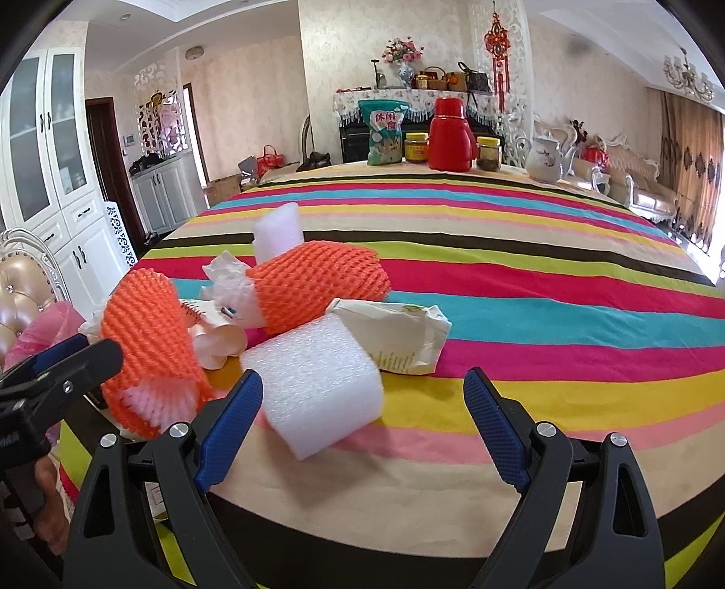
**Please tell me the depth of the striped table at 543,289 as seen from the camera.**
26.5 centimetres

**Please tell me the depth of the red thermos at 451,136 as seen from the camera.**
68.0 centimetres

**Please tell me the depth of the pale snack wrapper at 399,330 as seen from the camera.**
18.7 centimetres

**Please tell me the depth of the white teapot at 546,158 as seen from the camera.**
61.0 centimetres

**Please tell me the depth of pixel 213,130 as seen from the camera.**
318.6 centimetres

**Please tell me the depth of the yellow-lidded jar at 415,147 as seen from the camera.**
80.5 centimetres

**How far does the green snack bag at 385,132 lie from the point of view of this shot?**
78.1 centimetres

